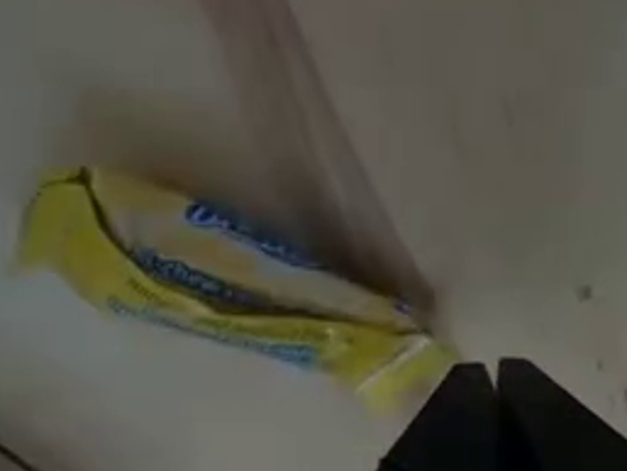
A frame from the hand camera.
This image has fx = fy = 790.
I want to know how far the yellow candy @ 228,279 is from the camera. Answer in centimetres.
10.4 cm
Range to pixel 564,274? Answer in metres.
0.111 m
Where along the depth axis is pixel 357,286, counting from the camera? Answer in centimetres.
11.2 cm
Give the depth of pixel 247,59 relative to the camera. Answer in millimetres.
95 mm
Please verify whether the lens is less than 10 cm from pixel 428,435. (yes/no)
yes
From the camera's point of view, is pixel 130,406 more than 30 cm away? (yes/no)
no
